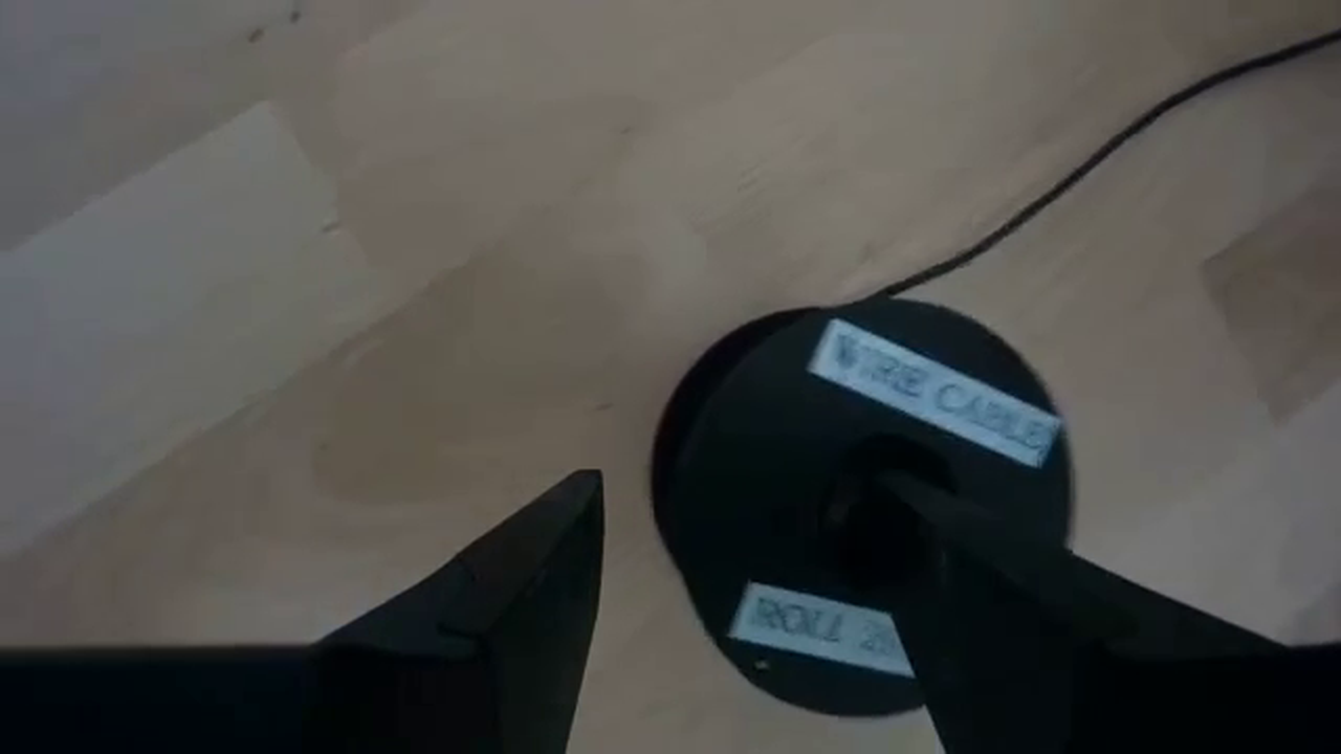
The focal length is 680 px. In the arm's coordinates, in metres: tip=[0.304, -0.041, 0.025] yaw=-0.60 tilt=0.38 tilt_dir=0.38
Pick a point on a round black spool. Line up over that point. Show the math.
Round black spool: at (776, 442)
Where the gripper would land: (728, 495)
Error right in the image ≈ 0.007 m
Error up in the image ≈ 0.009 m
Image right, in the arm's axes = (cos(yaw), sin(yaw)) = (cos(-0.60), sin(-0.60)) = (0.825, -0.565)
Image up, in the arm's axes = (-sin(yaw), cos(yaw)) = (0.565, 0.825)
Move = error right * image right + error up * image up = 0.007 * (0.825, -0.565) + 0.009 * (0.565, 0.825) = (0.011, 0.003) m
Target = tip + move = (0.304, -0.041) + (0.011, 0.003) = (0.315, -0.038) m
Length of the move = sqrt(0.011^2 + 0.003^2) = 0.011 m
Lined up before the move (within 0.02 m)? 0.011 < 0.02, so yes
